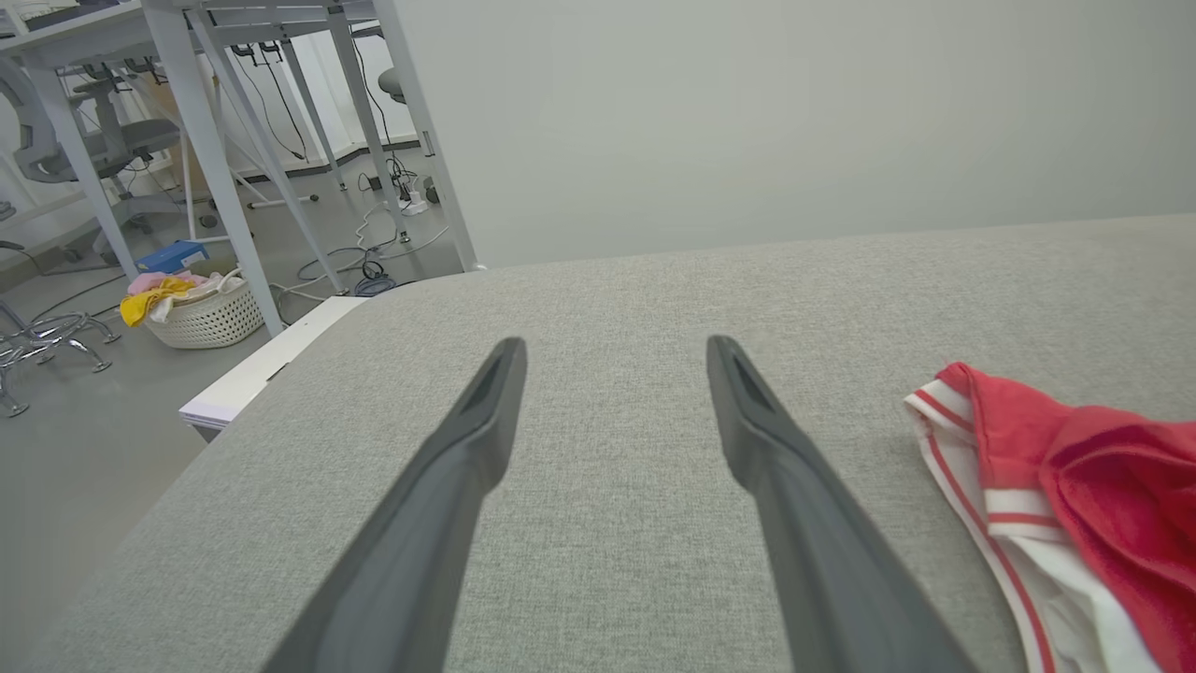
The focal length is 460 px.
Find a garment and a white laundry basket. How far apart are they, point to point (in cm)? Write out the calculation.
Garment: at (138, 302), depth ≈ 111.2 cm
White laundry basket: at (209, 323), depth ≈ 116.8 cm
Difference across the image ≈ 16.0 cm
Depth difference = 116.8 - 111.2 = 5.6 cm
Distance = √(difference across the image² + depth difference²) = √(16.0² + 5.6²) = 17.0 cm
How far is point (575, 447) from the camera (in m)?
0.25
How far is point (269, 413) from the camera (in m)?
0.34
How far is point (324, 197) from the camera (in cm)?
234.9
